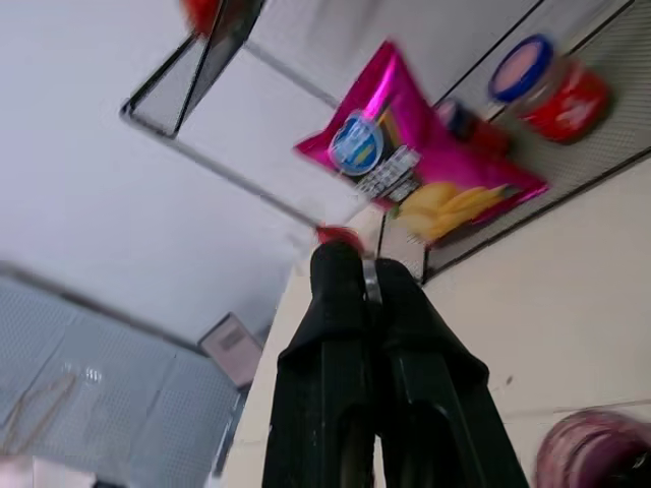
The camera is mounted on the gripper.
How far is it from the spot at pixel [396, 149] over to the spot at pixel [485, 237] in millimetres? 130 mm
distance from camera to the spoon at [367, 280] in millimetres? 83 mm
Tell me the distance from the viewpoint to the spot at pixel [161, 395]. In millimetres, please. 1431 mm
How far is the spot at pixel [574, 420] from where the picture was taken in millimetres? 156 mm
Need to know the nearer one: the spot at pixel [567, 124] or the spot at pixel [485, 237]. The spot at pixel [567, 124]
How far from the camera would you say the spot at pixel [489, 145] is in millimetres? 394 mm
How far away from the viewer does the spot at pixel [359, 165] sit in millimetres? 350 mm
